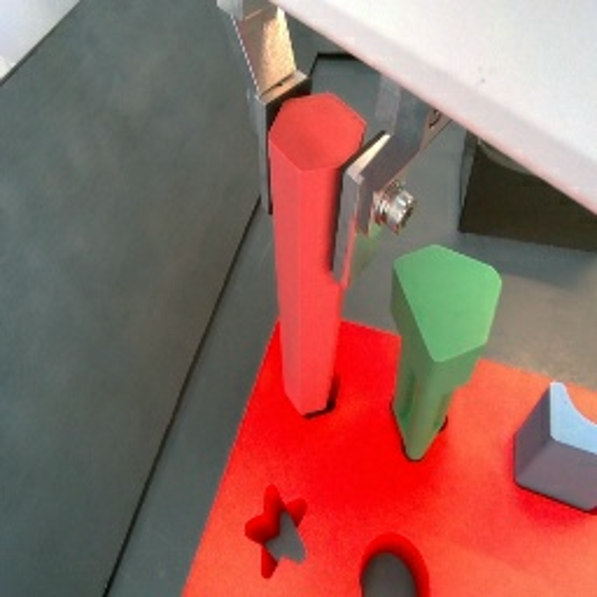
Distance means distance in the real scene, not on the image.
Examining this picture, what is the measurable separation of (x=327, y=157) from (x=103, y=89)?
0.28 metres

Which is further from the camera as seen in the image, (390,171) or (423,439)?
(423,439)

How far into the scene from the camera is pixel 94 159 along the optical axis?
0.991 feet

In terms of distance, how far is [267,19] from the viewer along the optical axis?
122 millimetres

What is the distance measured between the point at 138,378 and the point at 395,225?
245 mm

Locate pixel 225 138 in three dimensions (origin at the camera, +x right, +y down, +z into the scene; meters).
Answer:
(-0.071, -0.130, 0.390)

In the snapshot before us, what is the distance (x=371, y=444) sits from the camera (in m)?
0.23

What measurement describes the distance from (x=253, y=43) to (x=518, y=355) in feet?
0.89

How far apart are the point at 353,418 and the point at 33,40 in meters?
0.91

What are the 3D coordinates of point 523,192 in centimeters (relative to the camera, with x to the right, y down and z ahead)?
(19.5, -6.9, 30.4)

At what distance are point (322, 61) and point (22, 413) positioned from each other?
479 millimetres

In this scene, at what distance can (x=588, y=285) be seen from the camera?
0.30 m

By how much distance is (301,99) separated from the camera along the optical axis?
134 millimetres

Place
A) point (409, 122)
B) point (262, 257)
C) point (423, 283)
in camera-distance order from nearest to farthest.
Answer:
point (409, 122), point (423, 283), point (262, 257)

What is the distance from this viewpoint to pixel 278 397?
248 millimetres

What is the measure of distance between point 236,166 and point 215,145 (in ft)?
0.09

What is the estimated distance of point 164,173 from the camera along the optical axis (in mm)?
338

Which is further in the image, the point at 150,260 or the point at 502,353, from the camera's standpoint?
the point at 150,260

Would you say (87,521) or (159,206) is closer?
(87,521)

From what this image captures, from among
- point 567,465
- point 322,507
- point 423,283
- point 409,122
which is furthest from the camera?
point 322,507

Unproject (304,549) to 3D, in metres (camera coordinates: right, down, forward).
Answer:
(0.009, 0.126, 0.247)

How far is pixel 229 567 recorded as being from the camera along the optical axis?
0.675 feet

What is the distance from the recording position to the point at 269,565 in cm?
21.9
